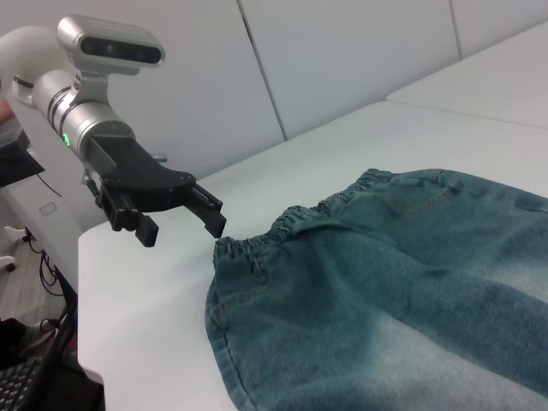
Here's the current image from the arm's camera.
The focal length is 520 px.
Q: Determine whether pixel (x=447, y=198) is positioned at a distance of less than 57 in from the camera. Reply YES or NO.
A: YES
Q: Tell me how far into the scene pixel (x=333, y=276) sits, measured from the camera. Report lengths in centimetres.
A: approximately 52.1 cm
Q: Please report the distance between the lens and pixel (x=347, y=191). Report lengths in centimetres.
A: approximately 65.8 cm
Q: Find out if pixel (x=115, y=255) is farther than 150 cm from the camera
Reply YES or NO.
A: NO
